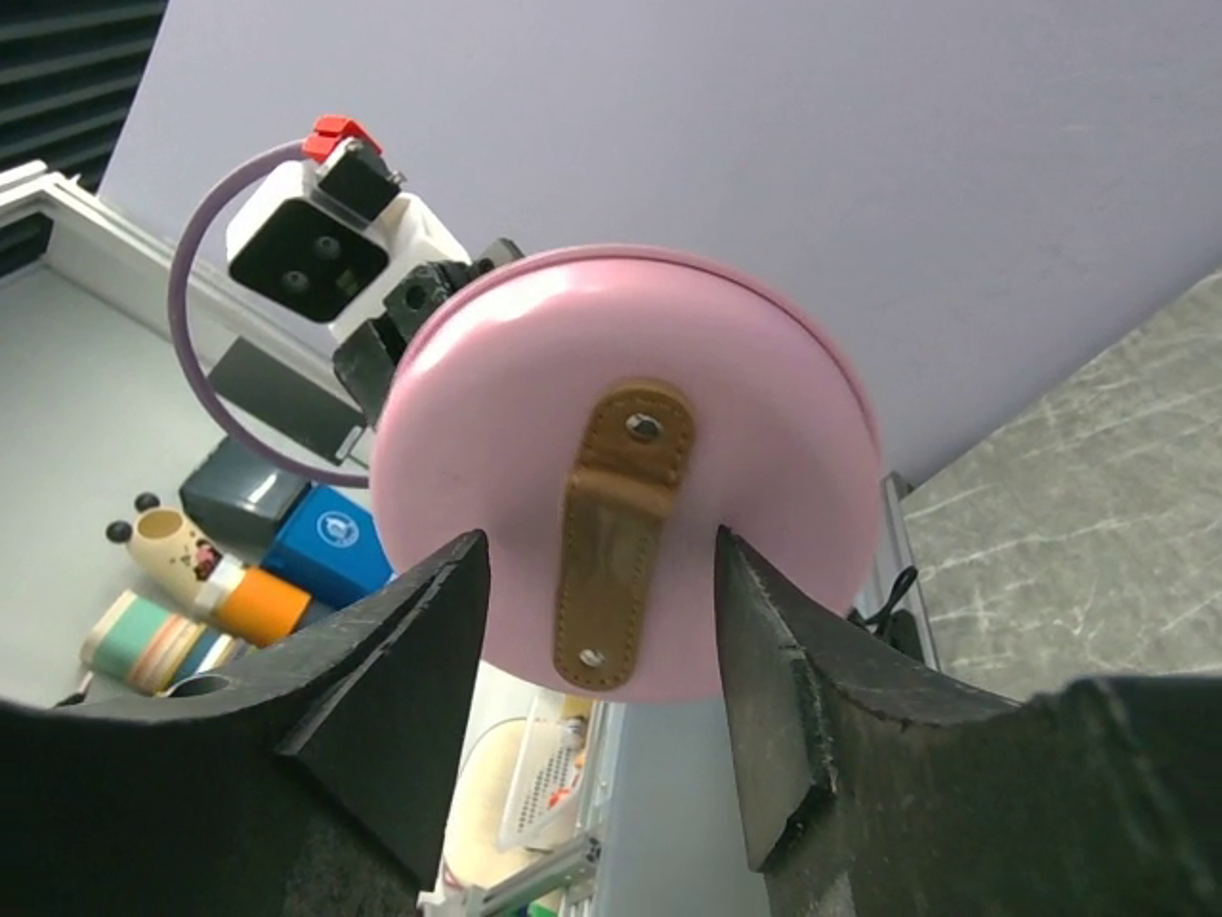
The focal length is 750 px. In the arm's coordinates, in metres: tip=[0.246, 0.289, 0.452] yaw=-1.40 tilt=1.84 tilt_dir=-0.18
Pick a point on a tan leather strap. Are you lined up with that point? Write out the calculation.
Tan leather strap: at (631, 469)
Where the gripper would land if lowered vertically: (598, 547)
Offset right in the image: about 0.020 m
Offset up in the image: about -0.004 m
Image right, in the arm's axes = (cos(yaw), sin(yaw)) = (cos(-1.40), sin(-1.40)) = (0.170, -0.985)
Image up, in the arm's axes = (-sin(yaw), cos(yaw)) = (0.985, 0.170)
Move = offset right * image right + offset up * image up = 0.020 * (0.170, -0.985) + (-0.004) * (0.985, 0.170) = (-0.001, -0.020) m
Goal = tip + move = (0.246, 0.289) + (-0.001, -0.020) = (0.245, 0.269) m
Length of the move = sqrt((-0.001)^2 + (-0.020)^2) = 0.02002 m
Lined up (within 0.02 m)? 0.02002 >= 0.02, so no
